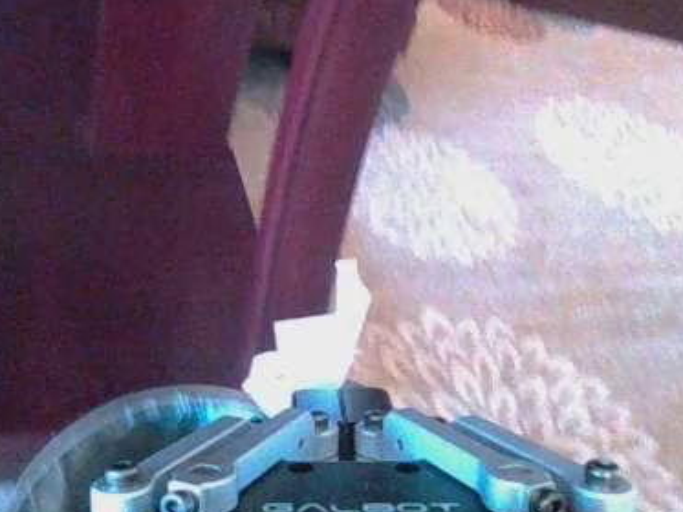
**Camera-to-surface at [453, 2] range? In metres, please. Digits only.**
1.8

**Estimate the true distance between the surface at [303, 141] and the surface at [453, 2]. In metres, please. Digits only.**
1.4

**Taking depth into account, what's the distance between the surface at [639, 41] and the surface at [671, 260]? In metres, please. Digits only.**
1.0

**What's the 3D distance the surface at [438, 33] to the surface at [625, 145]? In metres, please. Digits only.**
0.5

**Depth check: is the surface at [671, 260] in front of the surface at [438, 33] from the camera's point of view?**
yes

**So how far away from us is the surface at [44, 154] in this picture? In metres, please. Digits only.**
0.8

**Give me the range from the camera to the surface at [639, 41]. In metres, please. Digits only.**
2.0

